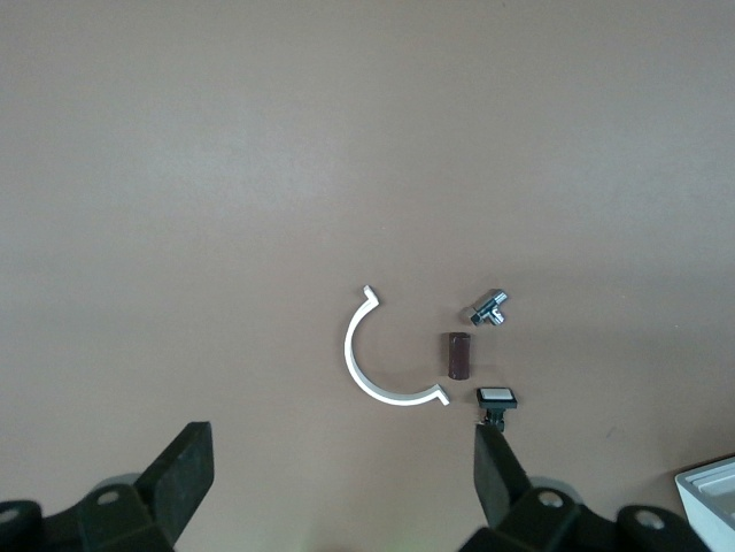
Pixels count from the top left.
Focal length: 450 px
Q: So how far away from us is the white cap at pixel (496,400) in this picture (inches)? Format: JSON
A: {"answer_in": 24.1}
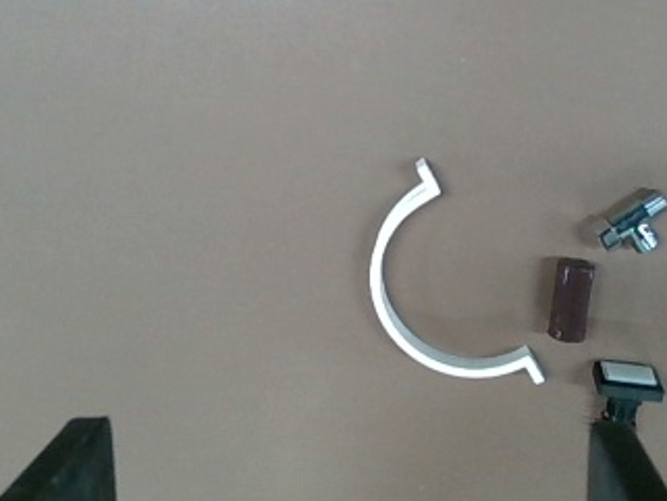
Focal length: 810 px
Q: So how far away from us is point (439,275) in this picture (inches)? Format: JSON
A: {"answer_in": 25.7}
